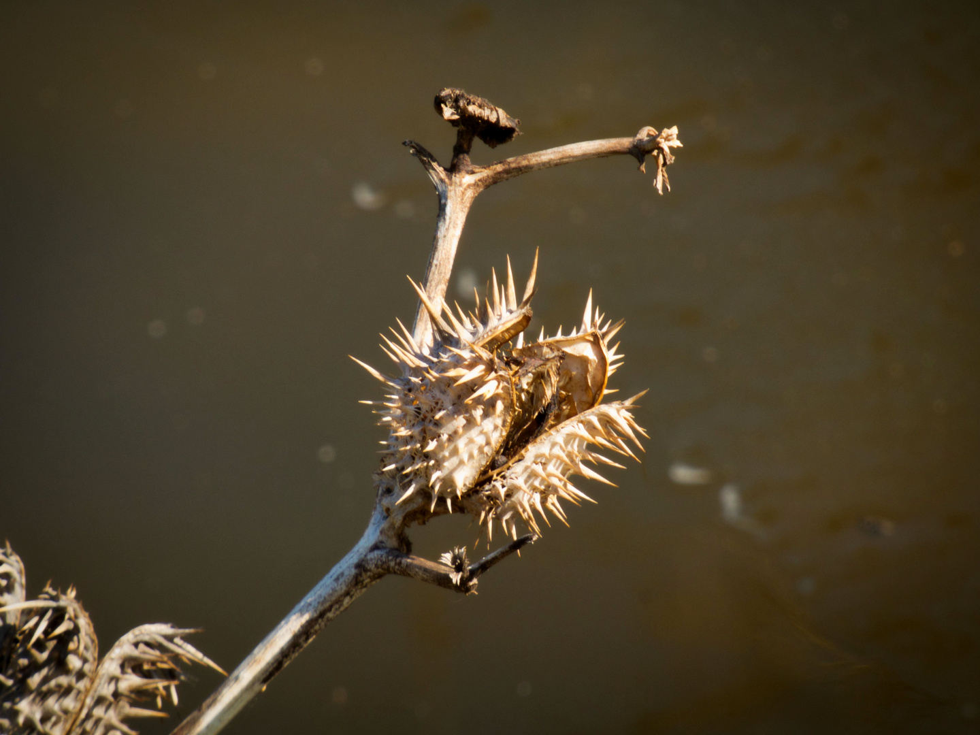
(1) Along its longest axis, how long is the thorn at (430,309)?
Solution: 0.5 inches.
(2) Work out how long the dark dried tip at (476,116) is.
Solution: 0.7 inches.
(3) Can you measure the thorn at (430,309) to the dark dried tip at (476,116)?
Solution: 1.6 inches.
